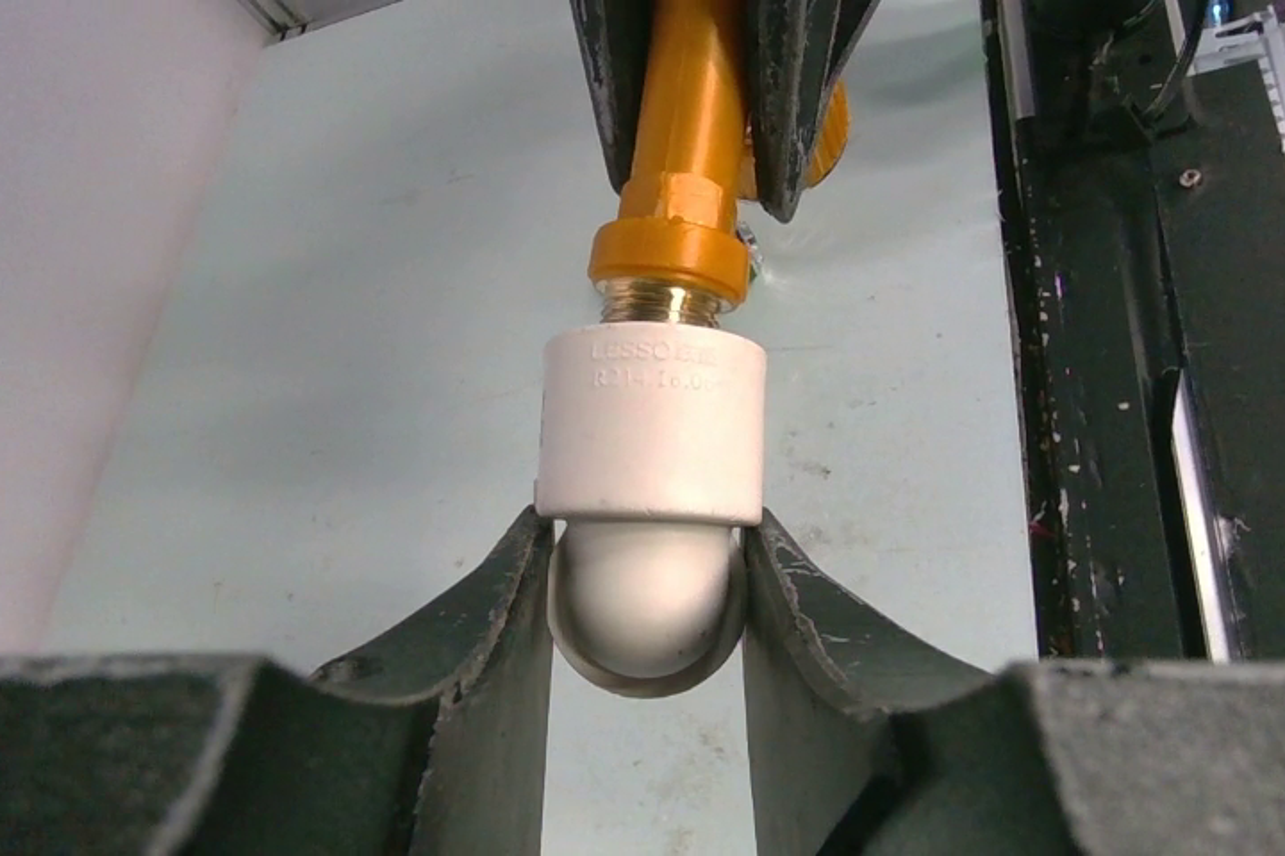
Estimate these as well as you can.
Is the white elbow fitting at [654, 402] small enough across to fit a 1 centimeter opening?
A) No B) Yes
A) No
